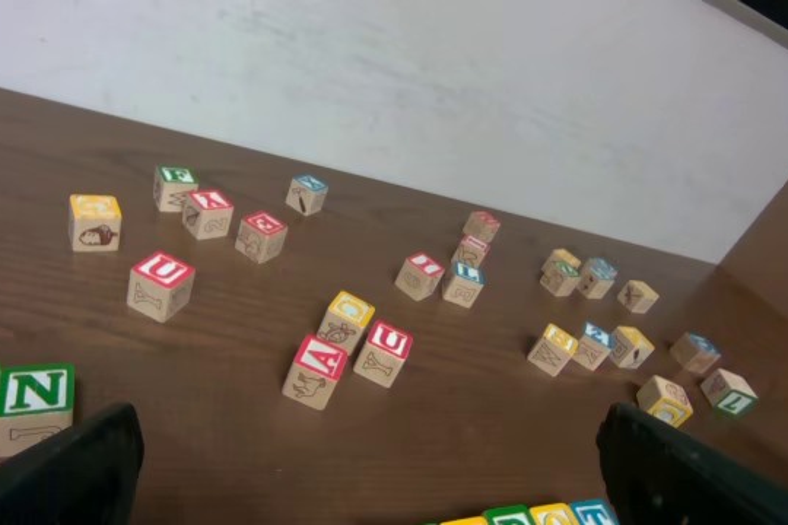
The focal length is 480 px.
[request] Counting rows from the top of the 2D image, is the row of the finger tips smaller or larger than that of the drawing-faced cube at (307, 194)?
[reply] larger
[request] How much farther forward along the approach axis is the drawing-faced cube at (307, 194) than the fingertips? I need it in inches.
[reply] 16.0
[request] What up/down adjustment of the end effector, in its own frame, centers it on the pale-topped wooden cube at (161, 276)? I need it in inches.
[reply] 2.8 down
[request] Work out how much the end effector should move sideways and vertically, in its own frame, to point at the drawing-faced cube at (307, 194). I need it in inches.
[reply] 2.5 left, 3.2 down
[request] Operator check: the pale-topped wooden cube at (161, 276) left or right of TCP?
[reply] left
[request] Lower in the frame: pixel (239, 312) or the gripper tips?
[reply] the gripper tips
